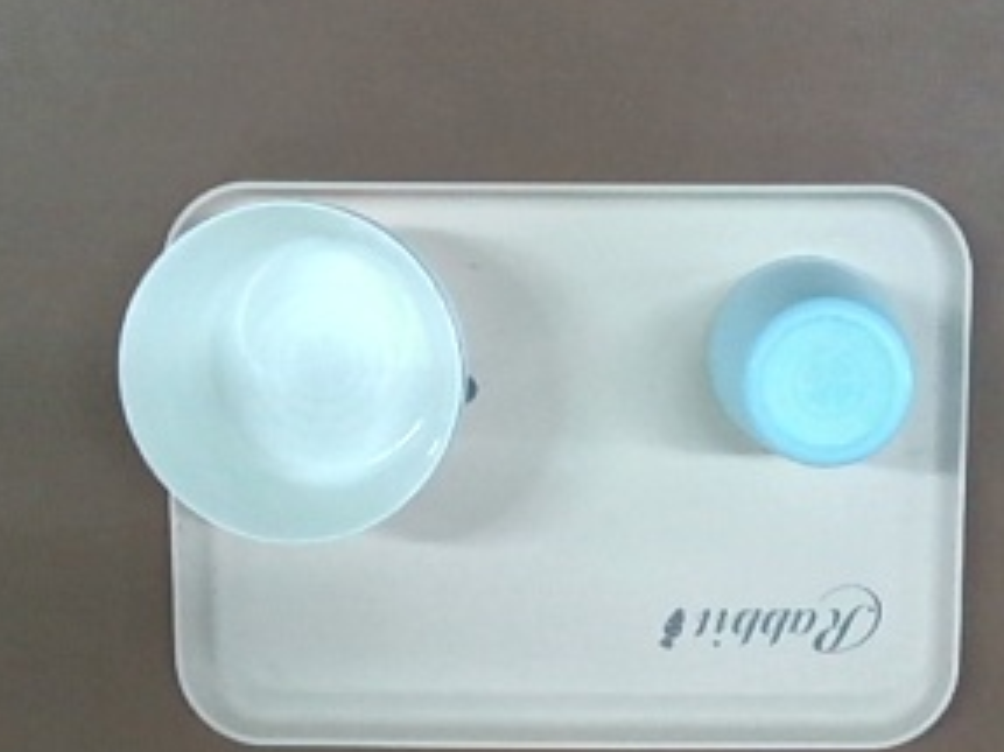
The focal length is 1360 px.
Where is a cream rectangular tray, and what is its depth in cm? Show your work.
Location: (610, 571)
Endpoints: (569, 746), (572, 187)
Apparent span = sqrt((572 - 569)**2 + (746 - 187)**2) = 559 px
Physical span ~ 22.2 cm
Depth = focal length * physical span / apparent span = 1360 * 22.2 / 559 = 54.0 cm
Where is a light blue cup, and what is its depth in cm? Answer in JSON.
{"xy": [809, 362], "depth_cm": 43.5}
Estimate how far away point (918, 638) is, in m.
0.54
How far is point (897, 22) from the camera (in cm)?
51.3
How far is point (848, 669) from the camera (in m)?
0.54
